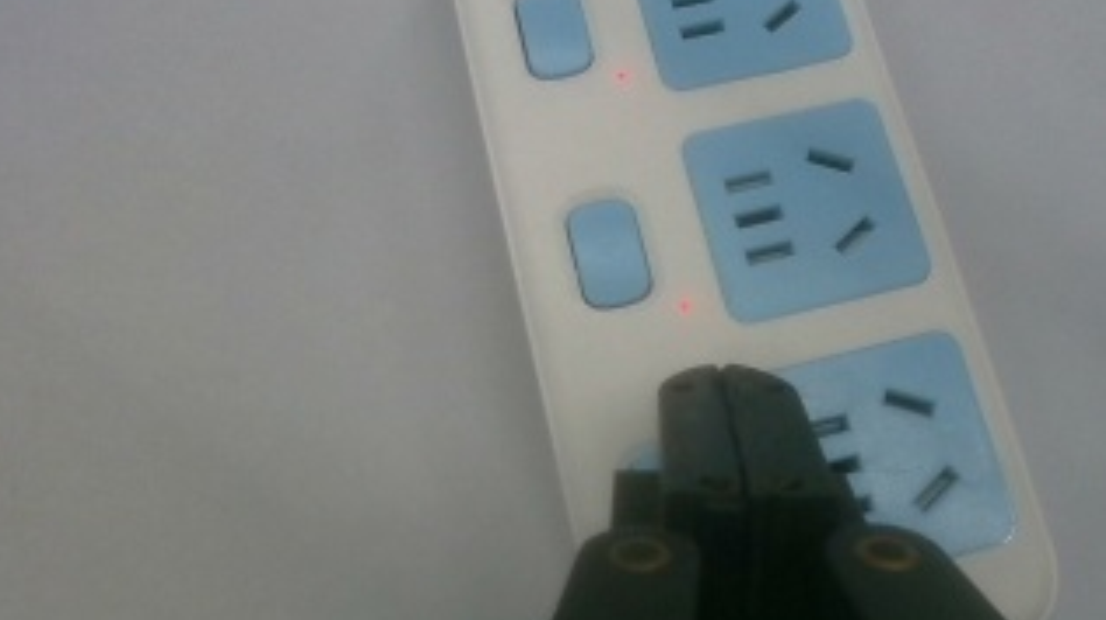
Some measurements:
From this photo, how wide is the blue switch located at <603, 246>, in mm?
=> From the image, the width of the blue switch located at <603, 246> is estimated at 11 mm.
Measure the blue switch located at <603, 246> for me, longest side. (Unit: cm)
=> At its longest, the blue switch located at <603, 246> measures roughly 1.8 cm.
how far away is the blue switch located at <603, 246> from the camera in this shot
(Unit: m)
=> The blue switch located at <603, 246> has a depth from the camera of 0.123 m.
